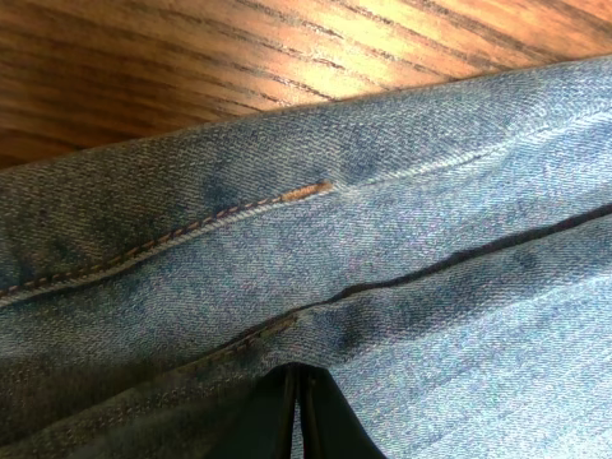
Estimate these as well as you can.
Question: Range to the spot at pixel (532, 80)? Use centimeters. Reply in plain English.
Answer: About 9.3 centimetres.

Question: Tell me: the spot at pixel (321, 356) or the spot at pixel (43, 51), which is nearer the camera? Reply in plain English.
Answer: The spot at pixel (43, 51), by the look of it.

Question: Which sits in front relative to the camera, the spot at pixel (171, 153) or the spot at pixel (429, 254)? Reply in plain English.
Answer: The spot at pixel (171, 153) is in front.

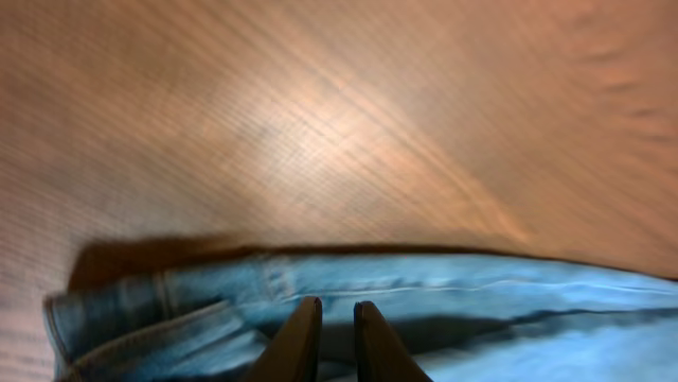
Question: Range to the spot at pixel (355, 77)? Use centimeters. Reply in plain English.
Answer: About 16.3 centimetres.

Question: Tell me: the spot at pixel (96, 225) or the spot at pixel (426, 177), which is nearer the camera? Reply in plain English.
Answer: The spot at pixel (96, 225), by the look of it.

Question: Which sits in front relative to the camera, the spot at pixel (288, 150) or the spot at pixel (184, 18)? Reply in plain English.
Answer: The spot at pixel (184, 18) is in front.

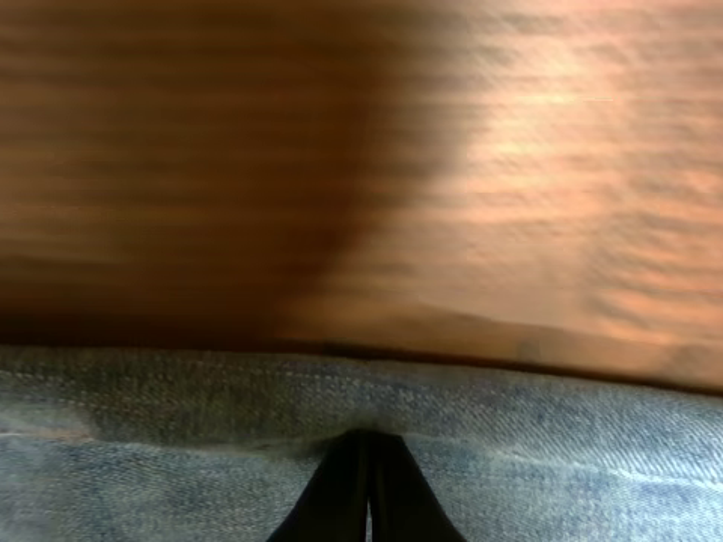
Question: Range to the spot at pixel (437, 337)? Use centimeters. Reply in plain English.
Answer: About 8.9 centimetres.

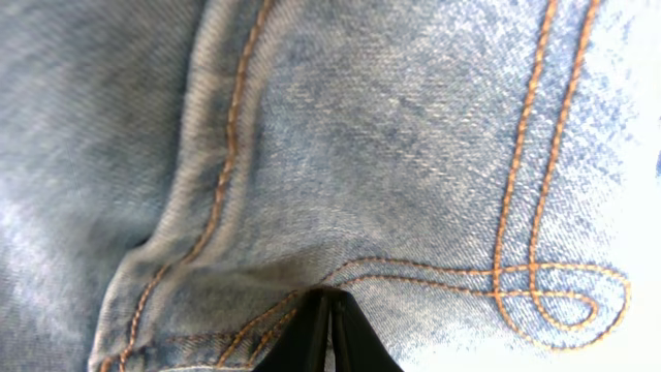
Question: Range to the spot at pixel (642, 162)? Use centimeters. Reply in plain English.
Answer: About 9.4 centimetres.

